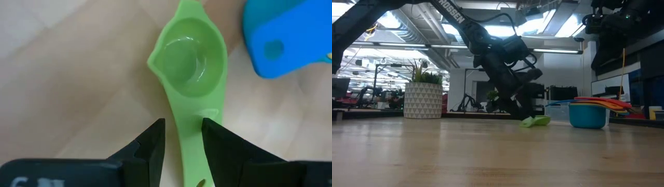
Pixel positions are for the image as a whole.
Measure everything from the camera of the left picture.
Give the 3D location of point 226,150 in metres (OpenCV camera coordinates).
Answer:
(0.025, 0.023, 0.071)

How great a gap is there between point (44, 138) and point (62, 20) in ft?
0.23

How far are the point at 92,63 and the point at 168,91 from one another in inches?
2.03

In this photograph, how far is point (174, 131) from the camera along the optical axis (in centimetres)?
13.5

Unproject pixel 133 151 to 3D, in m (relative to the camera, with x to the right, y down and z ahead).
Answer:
(-0.013, 0.021, 0.064)

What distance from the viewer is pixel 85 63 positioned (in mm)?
106

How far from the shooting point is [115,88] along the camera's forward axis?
0.11m

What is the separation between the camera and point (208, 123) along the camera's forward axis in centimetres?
9.7

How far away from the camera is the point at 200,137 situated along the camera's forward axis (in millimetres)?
124

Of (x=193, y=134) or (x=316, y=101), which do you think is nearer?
(x=193, y=134)

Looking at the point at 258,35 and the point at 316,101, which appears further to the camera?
the point at 316,101

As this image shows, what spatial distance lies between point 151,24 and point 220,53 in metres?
0.06

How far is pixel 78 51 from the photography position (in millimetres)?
104

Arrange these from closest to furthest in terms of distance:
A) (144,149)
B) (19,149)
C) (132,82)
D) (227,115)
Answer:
(144,149) < (19,149) < (132,82) < (227,115)

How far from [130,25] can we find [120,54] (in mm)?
22

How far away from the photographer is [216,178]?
3.27 inches

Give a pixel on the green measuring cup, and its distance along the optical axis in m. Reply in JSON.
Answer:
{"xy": [191, 62], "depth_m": 0.126}

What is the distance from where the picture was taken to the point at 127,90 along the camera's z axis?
0.389 feet
